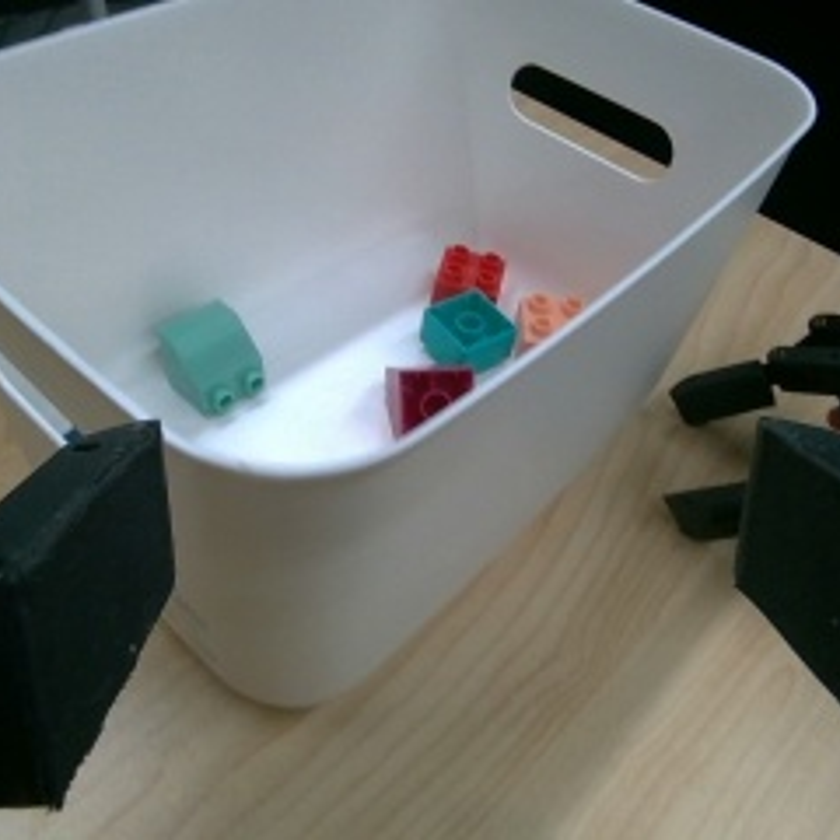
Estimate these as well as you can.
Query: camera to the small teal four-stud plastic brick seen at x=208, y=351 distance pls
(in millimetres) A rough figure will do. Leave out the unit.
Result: 308
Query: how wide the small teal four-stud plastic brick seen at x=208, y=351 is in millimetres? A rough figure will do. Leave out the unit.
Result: 38
